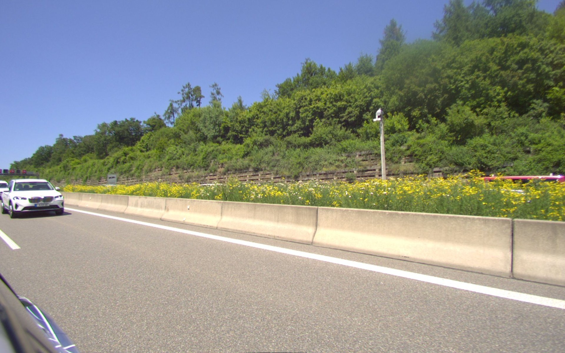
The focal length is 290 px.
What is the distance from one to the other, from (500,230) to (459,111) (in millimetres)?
29430

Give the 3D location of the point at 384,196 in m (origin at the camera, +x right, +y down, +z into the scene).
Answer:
(2.25, 0.43, 6.22)

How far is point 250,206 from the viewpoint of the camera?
8.09 meters

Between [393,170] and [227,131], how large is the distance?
37.2 meters

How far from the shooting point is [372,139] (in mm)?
31163

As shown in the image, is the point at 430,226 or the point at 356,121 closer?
the point at 430,226

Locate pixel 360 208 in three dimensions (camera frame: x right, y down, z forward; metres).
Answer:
(1.73, 0.67, 6.17)

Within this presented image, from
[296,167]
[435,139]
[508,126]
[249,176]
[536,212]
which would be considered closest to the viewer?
[536,212]

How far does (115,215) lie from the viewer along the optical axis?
13.7 metres

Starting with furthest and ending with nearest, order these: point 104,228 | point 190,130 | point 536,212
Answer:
point 190,130
point 104,228
point 536,212

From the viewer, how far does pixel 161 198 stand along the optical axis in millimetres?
12880

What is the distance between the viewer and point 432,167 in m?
26.2

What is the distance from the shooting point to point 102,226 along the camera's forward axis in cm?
1011

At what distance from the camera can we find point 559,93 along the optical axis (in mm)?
24958

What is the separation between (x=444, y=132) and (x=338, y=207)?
24733 millimetres

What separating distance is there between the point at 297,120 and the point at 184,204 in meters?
36.0

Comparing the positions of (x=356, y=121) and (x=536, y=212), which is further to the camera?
(x=356, y=121)

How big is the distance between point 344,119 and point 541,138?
65.2 ft

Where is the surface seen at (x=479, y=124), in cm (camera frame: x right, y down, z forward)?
(1706, -421, 2490)

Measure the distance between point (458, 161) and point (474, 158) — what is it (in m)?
1.38

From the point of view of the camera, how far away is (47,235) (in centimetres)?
839

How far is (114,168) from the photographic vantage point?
76.3m
